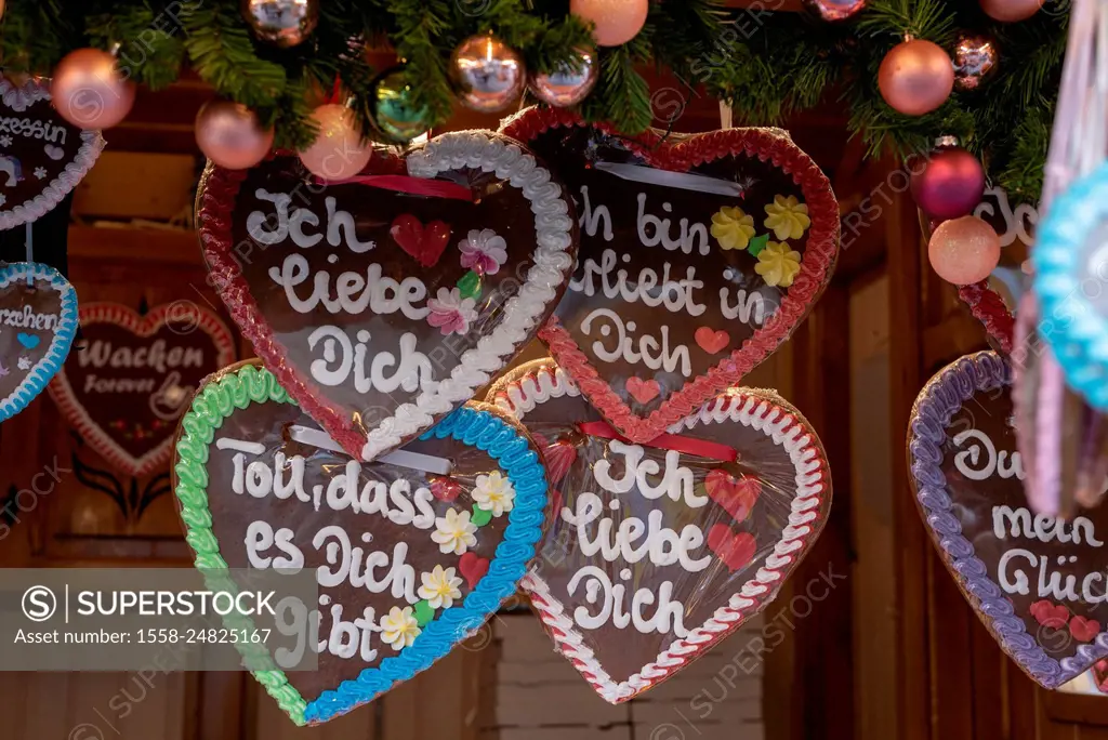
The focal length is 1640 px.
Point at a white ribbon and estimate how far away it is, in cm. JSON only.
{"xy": [386, 459], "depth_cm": 111.8}
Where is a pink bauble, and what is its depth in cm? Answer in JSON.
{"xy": [91, 90], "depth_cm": 93.4}
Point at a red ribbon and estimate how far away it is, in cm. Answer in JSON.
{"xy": [408, 185], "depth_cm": 108.7}
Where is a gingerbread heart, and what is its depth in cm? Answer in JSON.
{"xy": [390, 278], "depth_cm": 109.1}
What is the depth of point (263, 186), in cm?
107.8
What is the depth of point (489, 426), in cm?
112.7
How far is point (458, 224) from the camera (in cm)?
109.3
